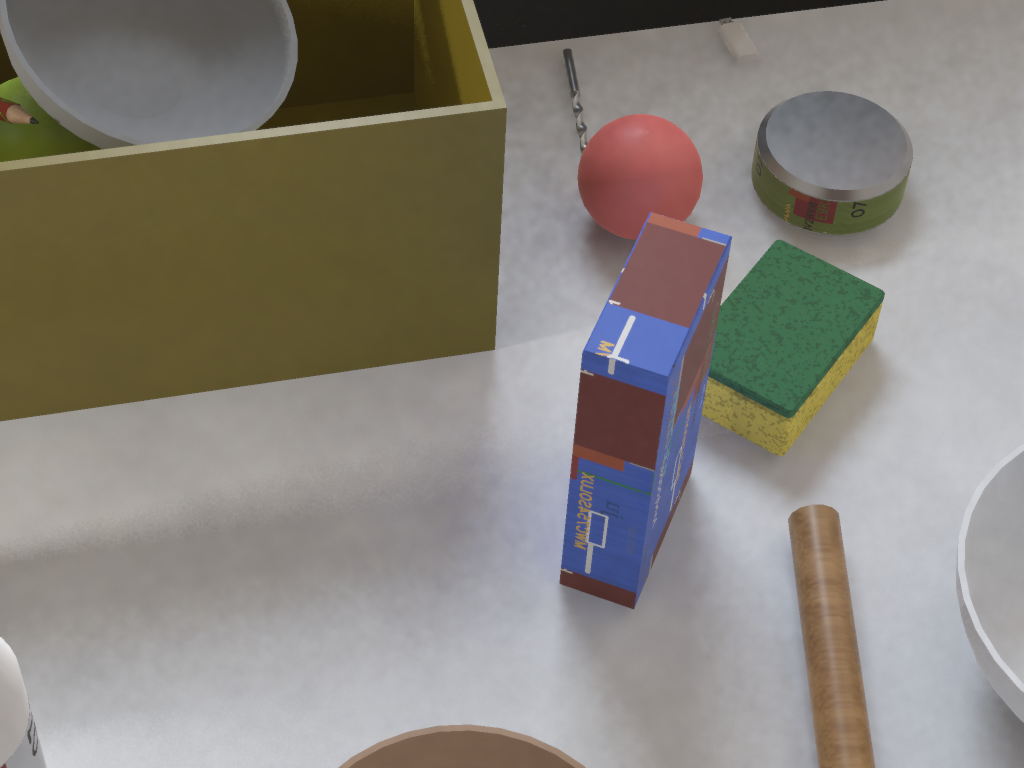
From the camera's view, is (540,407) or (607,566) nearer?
(607,566)

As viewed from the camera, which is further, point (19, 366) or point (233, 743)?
point (19, 366)

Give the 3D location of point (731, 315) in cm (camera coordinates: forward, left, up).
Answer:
(105.3, -11.0, 3.4)

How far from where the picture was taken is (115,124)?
998 mm

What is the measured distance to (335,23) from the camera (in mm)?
1146

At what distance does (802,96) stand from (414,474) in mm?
320

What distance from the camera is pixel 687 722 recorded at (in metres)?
0.946

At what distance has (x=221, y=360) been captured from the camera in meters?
1.041

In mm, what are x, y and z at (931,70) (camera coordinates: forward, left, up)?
(1231, -246, 184)

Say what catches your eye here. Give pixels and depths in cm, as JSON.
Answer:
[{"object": "box", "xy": [641, 407], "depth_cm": 87.1}]

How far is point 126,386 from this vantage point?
104.1 cm

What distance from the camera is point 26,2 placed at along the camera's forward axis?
991 millimetres

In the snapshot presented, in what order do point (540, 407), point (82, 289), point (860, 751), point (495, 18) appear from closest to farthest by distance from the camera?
1. point (860, 751)
2. point (82, 289)
3. point (540, 407)
4. point (495, 18)

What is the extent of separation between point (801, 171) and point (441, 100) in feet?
0.645

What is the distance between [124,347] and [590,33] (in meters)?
0.608

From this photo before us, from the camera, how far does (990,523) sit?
3.180 feet

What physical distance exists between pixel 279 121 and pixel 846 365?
13.75 inches

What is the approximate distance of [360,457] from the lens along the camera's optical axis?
103.4 cm
